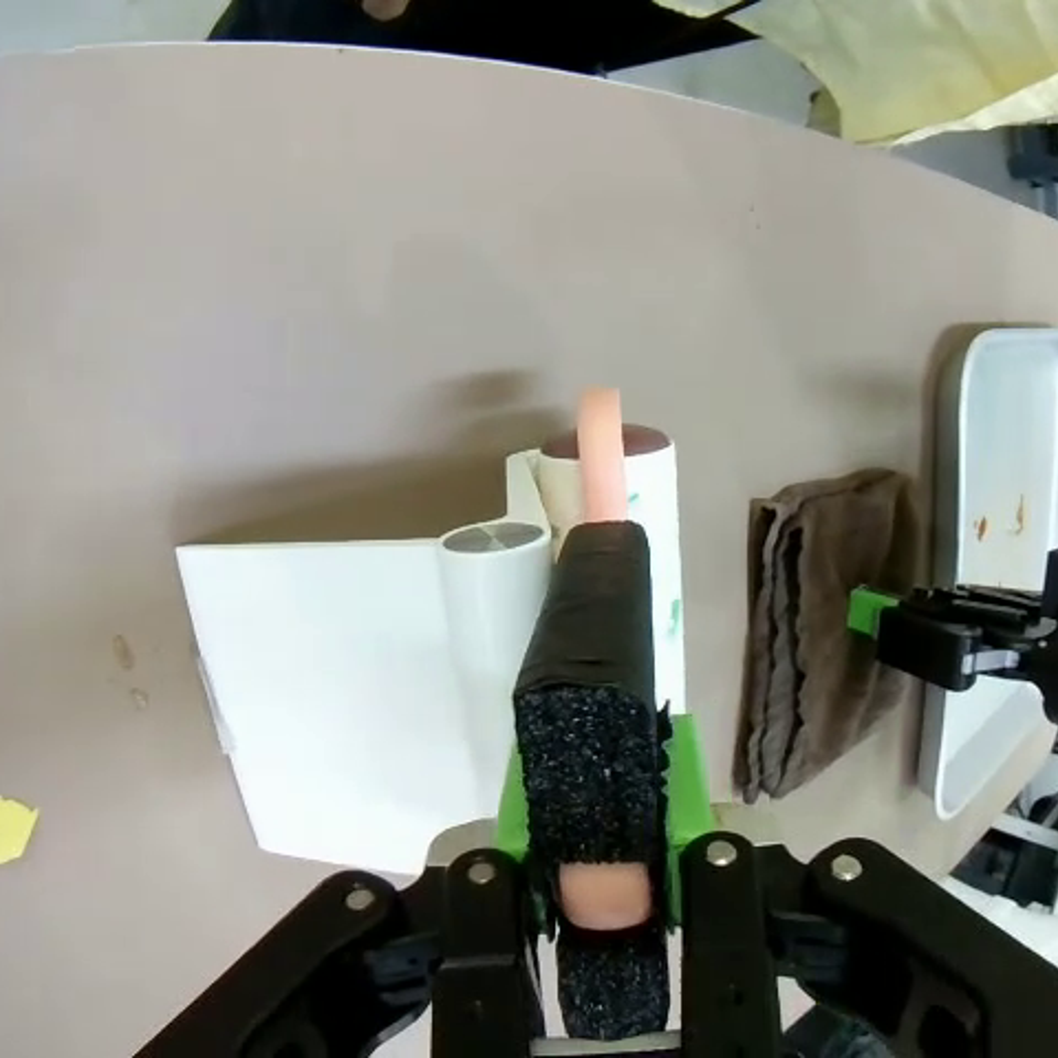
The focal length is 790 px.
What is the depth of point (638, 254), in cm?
29.1
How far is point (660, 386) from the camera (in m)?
0.313
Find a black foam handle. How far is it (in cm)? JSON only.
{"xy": [591, 640], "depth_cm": 12.0}
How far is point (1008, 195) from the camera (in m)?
2.662
